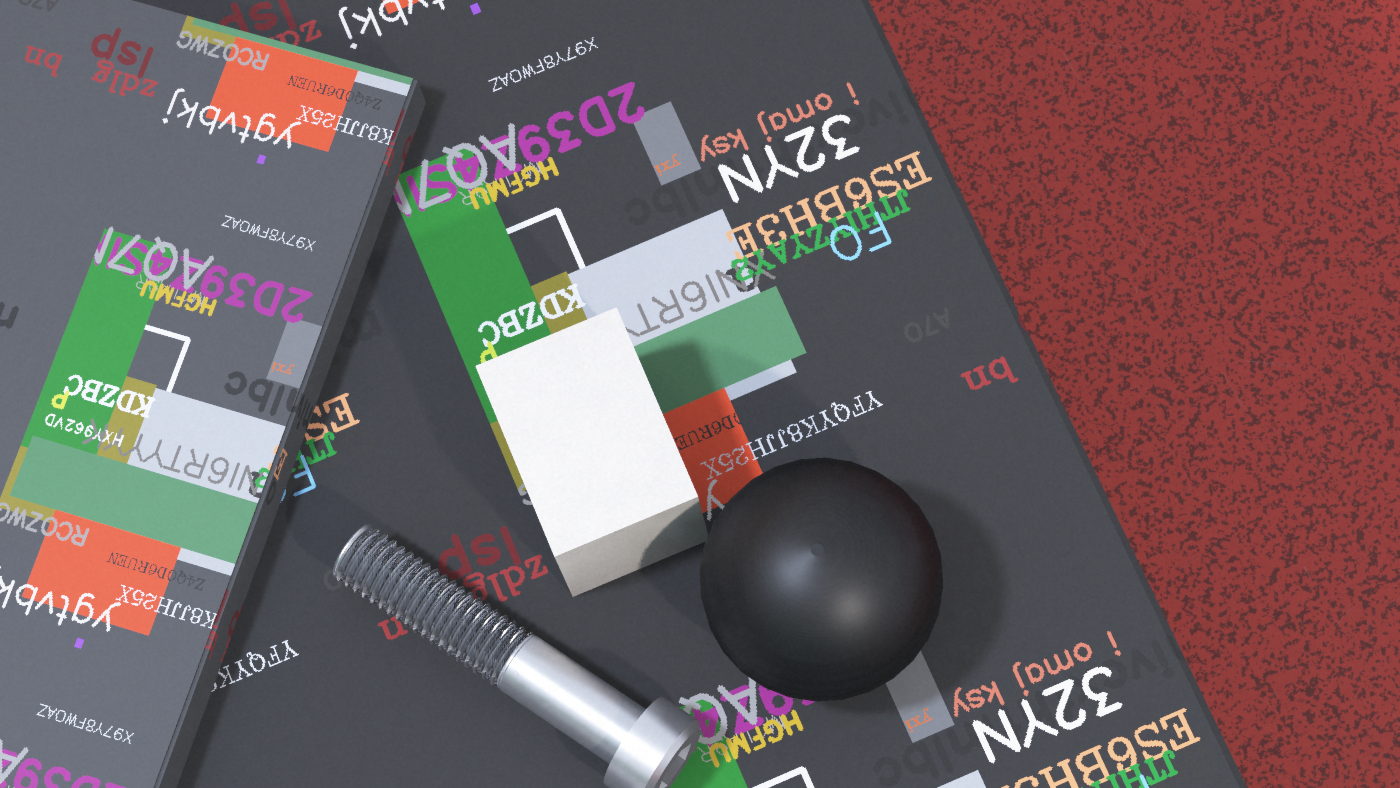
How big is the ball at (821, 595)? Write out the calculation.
Actual size ~ 5.5 cm
Opposite edges: (821, 458), (821, 700)
Size in the image = 700 - 458 = 242 px
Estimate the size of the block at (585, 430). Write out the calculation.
Actual size ~ 6.1 cm
Opposite edges: (546, 336), (642, 566)
Size in the image = sqrt((642 - 546)**2 + (566 - 336)**2) = 249 px
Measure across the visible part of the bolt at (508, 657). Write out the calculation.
Actual size ~ 9.7 cm
Opposite edges: (343, 547), (680, 771)
Size in the image = sqrt((680 - 343)**2 + (771 - 547)**2) = 405 px
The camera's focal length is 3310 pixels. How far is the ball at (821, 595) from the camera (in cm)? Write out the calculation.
Distance from the camera = focal length * actual size / size in the image = 3310 * 5.5 / 242 = 75.2 cm
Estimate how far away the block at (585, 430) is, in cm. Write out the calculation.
Distance from the camera = focal length * actual size / size in the image = 3310 * 6.1 / 249 = 81.1 cm
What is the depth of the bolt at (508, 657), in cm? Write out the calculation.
Distance from the camera = focal length * actual size / size in the image = 3310 * 9.7 / 405 = 79.3 cm
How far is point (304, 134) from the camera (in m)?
0.826
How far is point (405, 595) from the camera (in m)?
0.786
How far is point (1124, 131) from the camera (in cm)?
157.2
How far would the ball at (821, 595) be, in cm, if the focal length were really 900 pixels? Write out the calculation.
Distance from the camera = focal length * actual size / size in the image = 900 * 5.5 / 242 = 20.5 cm
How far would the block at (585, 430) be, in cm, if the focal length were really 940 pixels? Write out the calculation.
Distance from the camera = focal length * actual size / size in the image = 940 * 6.1 / 249 = 23.0 cm
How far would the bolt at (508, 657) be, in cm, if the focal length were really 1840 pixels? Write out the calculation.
Distance from the camera = focal length * actual size / size in the image = 1840 * 9.7 / 405 = 44.1 cm
